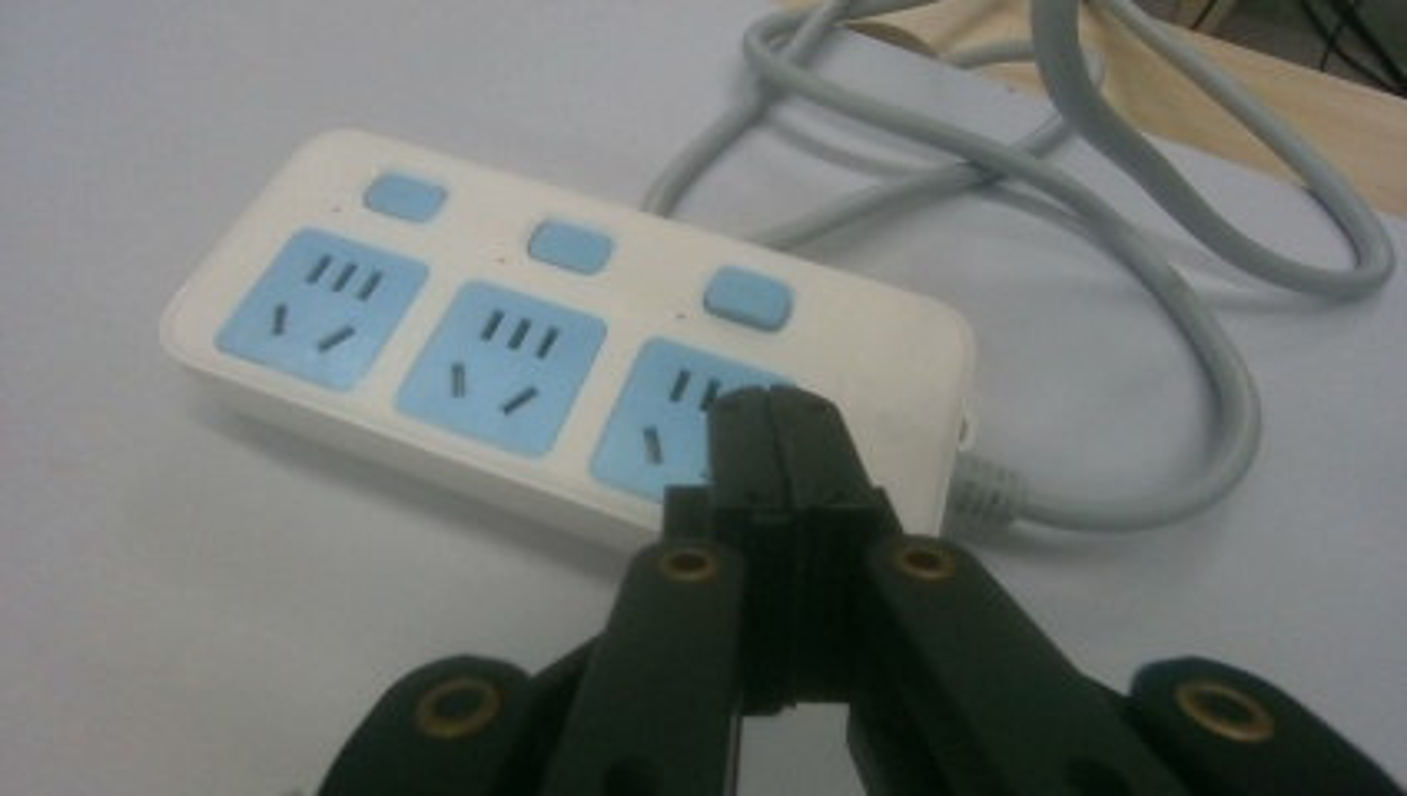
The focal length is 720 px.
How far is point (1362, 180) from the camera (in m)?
0.254
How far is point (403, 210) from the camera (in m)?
0.166
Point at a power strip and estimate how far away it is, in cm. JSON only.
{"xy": [549, 356], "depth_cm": 14.9}
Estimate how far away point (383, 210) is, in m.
0.165
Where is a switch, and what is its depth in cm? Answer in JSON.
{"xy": [741, 296], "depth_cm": 15.5}
